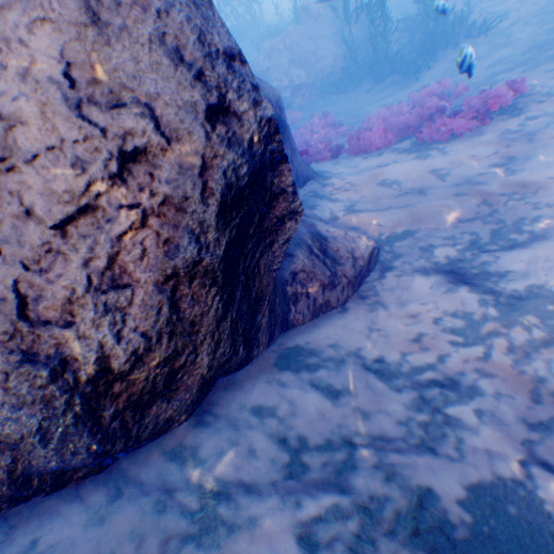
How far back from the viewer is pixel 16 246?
2076 millimetres

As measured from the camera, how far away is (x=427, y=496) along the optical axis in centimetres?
289

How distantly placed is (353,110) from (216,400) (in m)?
13.6

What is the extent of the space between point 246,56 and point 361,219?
60.8ft

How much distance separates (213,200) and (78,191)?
789mm

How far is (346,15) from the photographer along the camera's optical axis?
1394 cm

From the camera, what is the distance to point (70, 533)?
2.43m

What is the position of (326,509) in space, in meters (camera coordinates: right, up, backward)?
(0.32, -1.55, -2.69)

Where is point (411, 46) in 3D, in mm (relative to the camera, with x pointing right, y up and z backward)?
(4772, 8257, -14317)

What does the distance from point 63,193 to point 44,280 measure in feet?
1.61

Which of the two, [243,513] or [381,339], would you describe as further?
[381,339]

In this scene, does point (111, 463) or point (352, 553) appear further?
point (111, 463)

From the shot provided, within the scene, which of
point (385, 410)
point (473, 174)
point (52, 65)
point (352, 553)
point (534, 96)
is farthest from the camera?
point (534, 96)

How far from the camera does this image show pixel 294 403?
3.42 m

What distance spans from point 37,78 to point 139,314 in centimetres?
140

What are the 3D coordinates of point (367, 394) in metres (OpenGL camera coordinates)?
(0.81, -1.06, -3.65)

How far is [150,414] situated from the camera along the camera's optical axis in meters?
2.68

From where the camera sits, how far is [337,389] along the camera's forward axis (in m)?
3.64

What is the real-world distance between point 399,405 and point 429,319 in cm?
140

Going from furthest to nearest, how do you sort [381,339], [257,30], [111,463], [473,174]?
[257,30] > [473,174] > [381,339] > [111,463]

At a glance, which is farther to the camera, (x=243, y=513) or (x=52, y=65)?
(x=243, y=513)

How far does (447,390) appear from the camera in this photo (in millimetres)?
3769

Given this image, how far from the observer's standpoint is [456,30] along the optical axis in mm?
14353
